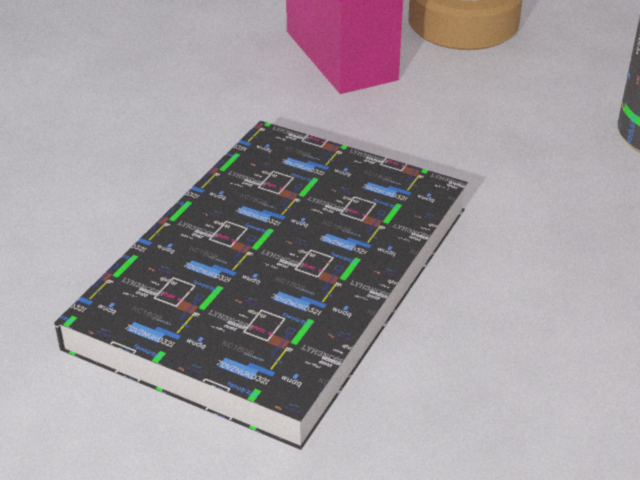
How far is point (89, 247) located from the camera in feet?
2.202

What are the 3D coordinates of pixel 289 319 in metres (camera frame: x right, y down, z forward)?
(-0.016, 0.043, 0.590)

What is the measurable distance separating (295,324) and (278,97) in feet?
0.865

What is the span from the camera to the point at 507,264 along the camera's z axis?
2.163 feet

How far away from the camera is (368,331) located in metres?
0.597

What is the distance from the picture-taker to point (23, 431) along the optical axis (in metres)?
0.559

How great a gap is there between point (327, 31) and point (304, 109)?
0.196 ft

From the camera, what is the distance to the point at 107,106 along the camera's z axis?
0.793m

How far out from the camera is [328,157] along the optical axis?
0.706m

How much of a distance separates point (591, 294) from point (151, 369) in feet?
0.846

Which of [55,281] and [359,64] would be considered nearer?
[55,281]

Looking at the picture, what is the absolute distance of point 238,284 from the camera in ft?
2.007

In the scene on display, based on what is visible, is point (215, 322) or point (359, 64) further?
point (359, 64)

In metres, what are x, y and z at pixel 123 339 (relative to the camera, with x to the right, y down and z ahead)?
(-0.104, 0.053, 0.578)

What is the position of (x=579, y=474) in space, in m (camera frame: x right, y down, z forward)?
(0.128, 0.115, 0.538)

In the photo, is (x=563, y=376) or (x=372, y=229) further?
(x=372, y=229)

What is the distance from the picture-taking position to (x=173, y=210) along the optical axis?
663mm

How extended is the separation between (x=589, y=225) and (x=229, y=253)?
230 mm

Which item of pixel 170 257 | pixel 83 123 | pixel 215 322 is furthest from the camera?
pixel 83 123

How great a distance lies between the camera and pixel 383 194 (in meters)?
0.676

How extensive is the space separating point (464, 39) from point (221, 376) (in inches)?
15.74

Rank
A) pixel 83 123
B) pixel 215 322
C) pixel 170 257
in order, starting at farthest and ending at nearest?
1. pixel 83 123
2. pixel 170 257
3. pixel 215 322

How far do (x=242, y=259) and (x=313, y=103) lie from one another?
20.6cm
